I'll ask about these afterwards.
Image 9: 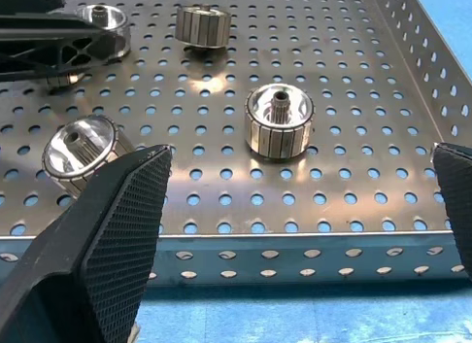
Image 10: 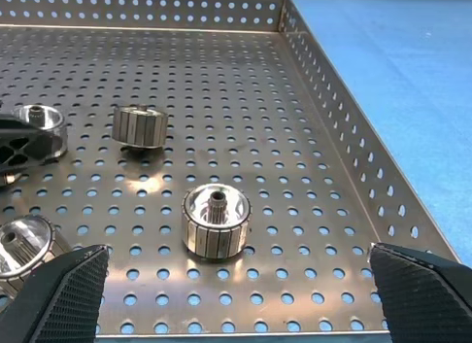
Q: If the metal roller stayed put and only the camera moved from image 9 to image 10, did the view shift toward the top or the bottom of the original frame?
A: The top.
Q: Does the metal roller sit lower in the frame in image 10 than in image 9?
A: Yes.
